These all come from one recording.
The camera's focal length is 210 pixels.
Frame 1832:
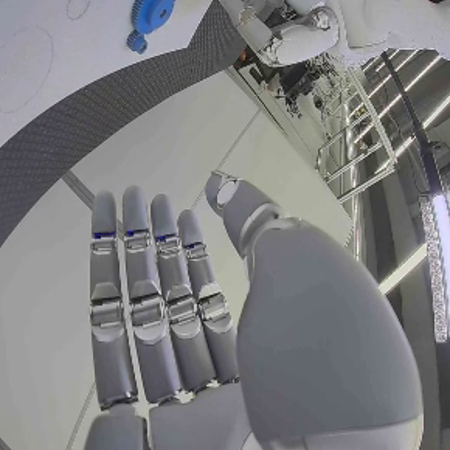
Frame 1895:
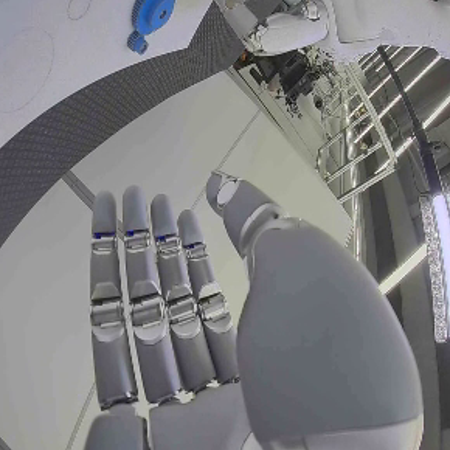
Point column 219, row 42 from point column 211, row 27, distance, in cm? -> about 10.1 centimeters
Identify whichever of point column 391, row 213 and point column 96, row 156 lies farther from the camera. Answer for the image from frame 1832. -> point column 391, row 213
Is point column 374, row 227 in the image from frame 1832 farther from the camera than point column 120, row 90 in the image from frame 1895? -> yes
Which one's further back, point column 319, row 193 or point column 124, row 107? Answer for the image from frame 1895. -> point column 319, row 193
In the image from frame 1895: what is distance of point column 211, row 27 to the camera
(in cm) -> about 34.6 centimeters
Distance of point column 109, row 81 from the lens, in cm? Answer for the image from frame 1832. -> about 23.3 centimeters
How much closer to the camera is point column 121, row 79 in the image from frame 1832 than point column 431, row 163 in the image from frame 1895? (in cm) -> 17.8 centimeters
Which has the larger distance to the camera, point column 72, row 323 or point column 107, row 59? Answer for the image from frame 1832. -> point column 72, row 323
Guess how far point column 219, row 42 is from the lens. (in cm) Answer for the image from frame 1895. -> about 43.7 centimeters
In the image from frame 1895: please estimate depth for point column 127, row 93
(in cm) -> about 29.5 centimeters
